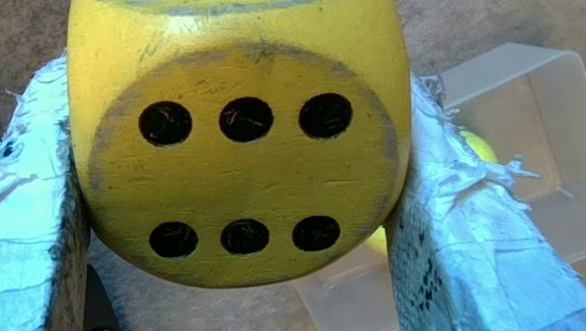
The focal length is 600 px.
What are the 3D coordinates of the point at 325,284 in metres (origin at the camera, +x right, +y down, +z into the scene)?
(0.027, 0.113, 0.605)

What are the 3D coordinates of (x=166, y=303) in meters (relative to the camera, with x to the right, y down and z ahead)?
(-0.127, 0.137, 0.601)

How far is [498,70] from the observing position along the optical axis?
498 millimetres

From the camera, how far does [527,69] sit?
477 millimetres

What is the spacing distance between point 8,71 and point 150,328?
29.3 centimetres

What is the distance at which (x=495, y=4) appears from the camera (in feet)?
1.726

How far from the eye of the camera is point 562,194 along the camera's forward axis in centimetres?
60.8

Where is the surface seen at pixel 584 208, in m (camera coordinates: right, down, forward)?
(0.249, 0.035, 0.586)

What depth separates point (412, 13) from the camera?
1.696 ft

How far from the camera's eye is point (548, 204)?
0.608 m

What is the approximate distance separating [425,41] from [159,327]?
1.223 ft

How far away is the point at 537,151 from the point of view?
59.1cm

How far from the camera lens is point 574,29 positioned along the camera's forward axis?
0.547 metres

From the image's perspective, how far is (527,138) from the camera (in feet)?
1.916
